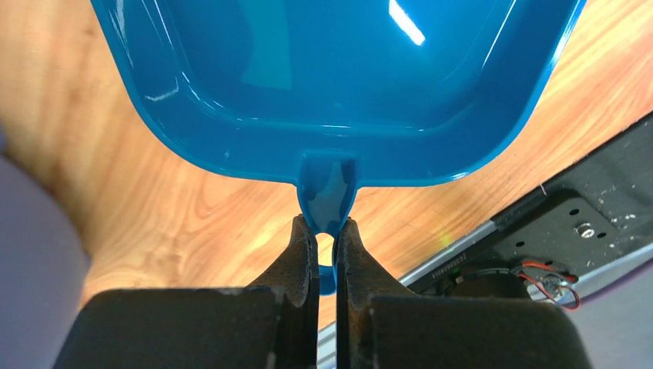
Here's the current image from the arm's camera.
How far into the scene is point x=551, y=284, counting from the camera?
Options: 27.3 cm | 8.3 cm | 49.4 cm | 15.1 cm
27.3 cm
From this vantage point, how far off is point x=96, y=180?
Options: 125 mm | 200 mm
200 mm
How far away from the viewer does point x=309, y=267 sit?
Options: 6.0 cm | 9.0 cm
9.0 cm
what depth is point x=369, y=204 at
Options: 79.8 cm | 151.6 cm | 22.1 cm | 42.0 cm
22.1 cm
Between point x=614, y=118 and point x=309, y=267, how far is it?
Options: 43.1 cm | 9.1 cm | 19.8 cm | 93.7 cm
19.8 cm
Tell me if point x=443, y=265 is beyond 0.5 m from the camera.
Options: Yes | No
No
